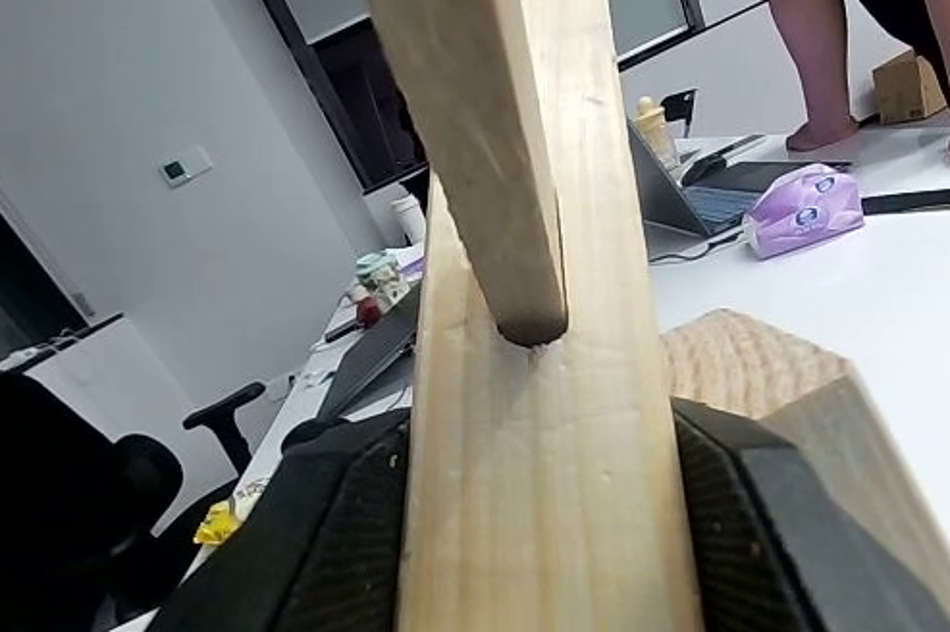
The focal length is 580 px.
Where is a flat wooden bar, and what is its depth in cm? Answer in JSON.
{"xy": [544, 438], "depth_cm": 8.5}
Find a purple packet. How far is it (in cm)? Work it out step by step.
Position in the image: (812, 207)
Edge pixels: (788, 172), (812, 245)
Size in pixels = √((812 − 788)² + (245 − 172)²) = 77 px
True size ≈ 9.4 cm
Distance = focal length × true size ÷ size in pixels = 580 × 9.4 ÷ 77 = 70.8 cm
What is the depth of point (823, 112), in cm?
100.7
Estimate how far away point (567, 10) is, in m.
0.125
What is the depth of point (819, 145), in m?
1.042
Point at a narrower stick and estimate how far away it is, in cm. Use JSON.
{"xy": [457, 72], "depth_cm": 5.5}
